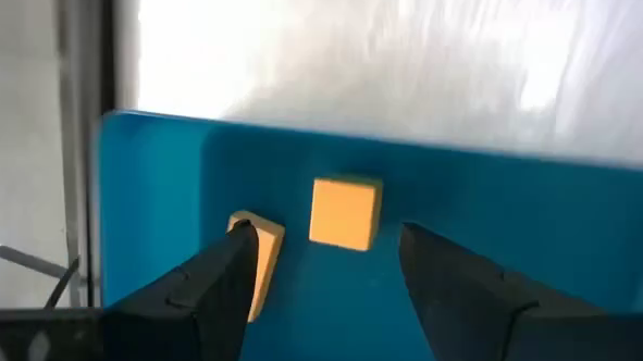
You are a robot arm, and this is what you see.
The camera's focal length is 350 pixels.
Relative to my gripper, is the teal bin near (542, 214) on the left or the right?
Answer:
Right
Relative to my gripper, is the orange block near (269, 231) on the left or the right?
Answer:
Left
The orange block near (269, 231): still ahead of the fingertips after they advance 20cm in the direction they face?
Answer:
No
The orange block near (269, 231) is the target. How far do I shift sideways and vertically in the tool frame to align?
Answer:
Left by 1.1in / down by 2.1in
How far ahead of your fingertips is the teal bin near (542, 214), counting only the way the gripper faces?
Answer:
2.8in
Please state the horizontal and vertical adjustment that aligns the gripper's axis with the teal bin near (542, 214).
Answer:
Right by 4.7in / down by 1.1in
